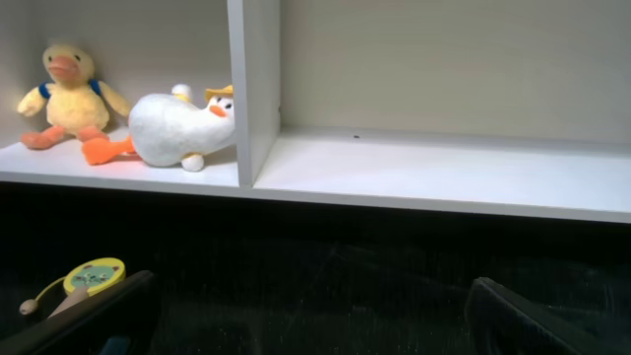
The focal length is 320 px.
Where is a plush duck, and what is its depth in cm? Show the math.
Position in the image: (75, 94)
Opposite edges: (62, 45), (78, 138)
Size in the image = √((78 - 62)² + (138 - 45)²) = 94 px
True size ≈ 10.9 cm
Depth = focal length · true size / size in the image = 320 · 10.9 / 94 = 37.1 cm
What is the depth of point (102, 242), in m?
0.373
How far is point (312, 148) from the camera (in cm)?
39.7
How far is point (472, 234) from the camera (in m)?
0.391
